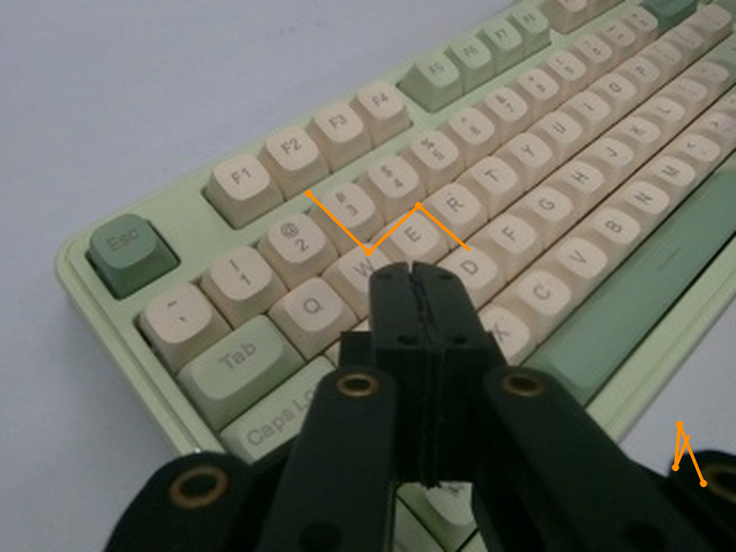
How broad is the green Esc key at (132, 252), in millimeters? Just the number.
18
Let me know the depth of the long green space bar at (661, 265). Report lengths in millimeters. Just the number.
149
